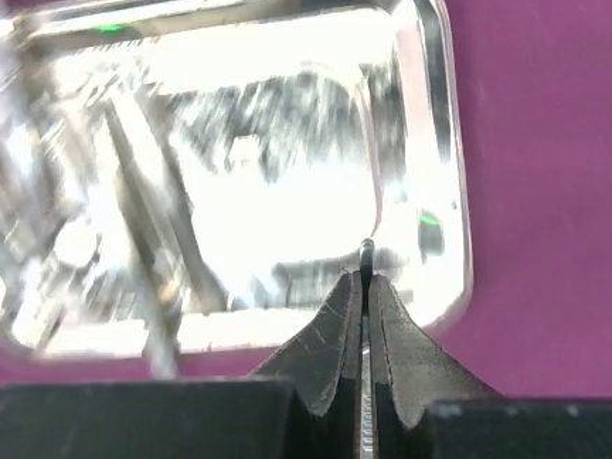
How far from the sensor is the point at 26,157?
0.263 meters

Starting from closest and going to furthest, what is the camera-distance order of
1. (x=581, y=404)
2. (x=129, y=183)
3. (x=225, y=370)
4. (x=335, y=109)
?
1. (x=581, y=404)
2. (x=335, y=109)
3. (x=129, y=183)
4. (x=225, y=370)

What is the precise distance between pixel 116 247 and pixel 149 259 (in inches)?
0.64

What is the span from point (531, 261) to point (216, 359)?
15.8 centimetres

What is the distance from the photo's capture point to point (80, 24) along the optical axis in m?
0.238

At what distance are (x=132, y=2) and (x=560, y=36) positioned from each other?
0.559ft

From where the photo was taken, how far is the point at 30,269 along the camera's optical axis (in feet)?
0.923

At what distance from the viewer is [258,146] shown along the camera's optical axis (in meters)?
0.242

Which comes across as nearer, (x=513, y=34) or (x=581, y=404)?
(x=581, y=404)

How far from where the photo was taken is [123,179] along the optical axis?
0.848 ft

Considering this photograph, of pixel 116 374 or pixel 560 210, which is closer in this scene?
pixel 560 210

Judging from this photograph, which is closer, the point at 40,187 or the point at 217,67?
the point at 217,67

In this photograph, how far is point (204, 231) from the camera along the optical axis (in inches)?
10.23

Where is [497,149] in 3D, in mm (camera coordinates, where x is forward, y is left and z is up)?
(223, -79, 33)

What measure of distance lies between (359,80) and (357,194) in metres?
0.048

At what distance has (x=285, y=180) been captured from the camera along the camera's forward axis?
0.245m

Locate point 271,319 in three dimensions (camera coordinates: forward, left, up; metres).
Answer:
(0.268, 0.016, -0.042)

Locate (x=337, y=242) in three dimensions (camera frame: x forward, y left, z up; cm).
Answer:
(25.0, -1.5, -0.6)

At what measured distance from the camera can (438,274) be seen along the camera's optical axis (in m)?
0.245

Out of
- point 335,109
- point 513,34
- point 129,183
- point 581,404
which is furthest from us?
point 129,183

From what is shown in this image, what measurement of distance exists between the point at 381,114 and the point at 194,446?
0.207 metres

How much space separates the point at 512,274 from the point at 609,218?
48 mm

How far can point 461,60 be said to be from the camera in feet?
0.703
